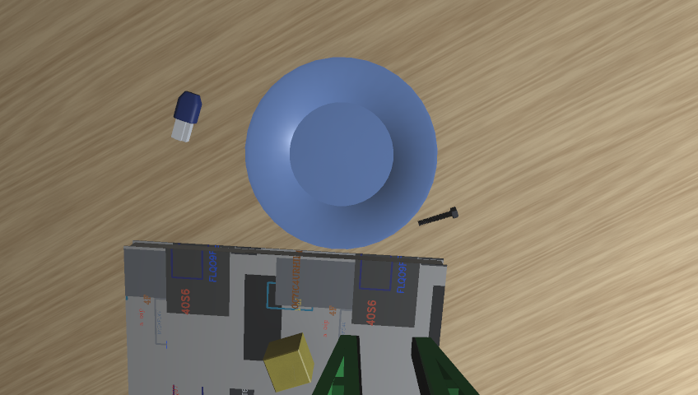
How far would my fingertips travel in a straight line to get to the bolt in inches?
11.1
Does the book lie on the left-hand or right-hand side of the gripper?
left
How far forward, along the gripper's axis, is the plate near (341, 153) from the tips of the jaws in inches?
10.8
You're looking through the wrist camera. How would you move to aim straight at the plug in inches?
left 5.0; up 1.3
